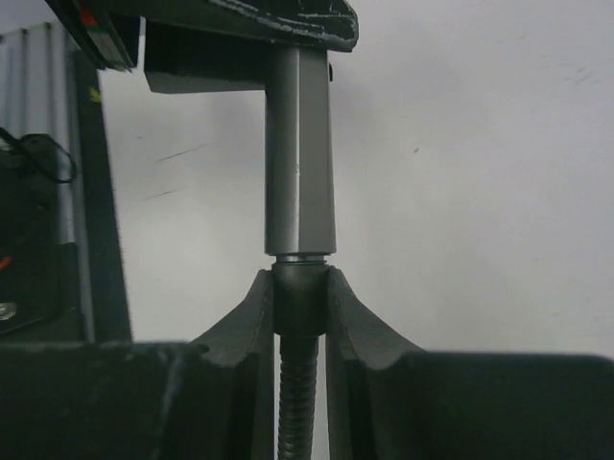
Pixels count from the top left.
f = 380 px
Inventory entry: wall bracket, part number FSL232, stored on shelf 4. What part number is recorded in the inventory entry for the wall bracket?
Part number FSL232
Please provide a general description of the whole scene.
Two dark gripper fingers hold the lower end of a smooth grey handle, from which a ridged hose runs downward. A dark part is joined to the top of the handle. Behind it is a pale, plain surface with a few faint marks, and dark, blurred items are visible at the left.
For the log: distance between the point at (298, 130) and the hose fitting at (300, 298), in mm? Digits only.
58
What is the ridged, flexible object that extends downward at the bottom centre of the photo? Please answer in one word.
Hose
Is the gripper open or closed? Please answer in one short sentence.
The gripper is closed around an object.
